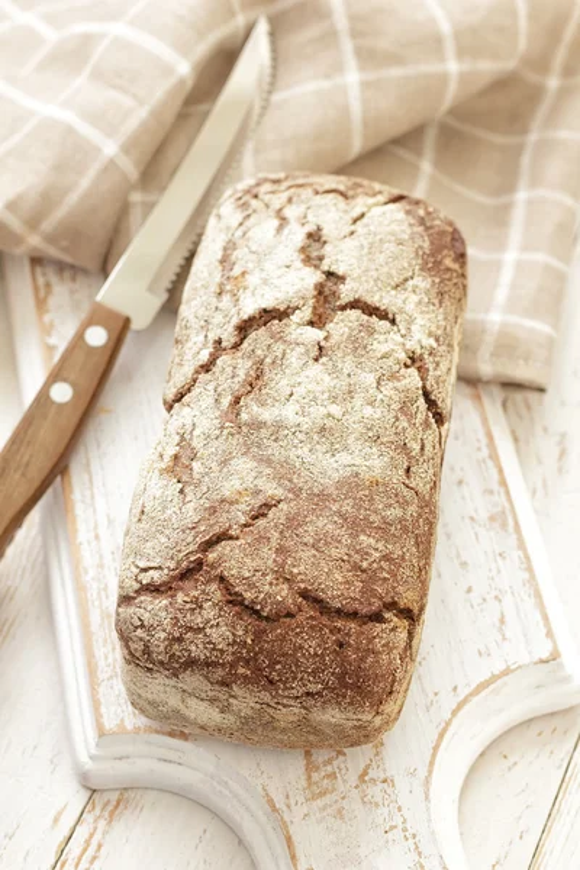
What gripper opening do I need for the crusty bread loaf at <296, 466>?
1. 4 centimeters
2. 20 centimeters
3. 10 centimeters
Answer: 3.
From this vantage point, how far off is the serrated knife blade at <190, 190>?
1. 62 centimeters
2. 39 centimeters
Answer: 1.
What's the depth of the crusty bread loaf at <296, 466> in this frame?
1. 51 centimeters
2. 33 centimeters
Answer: 1.
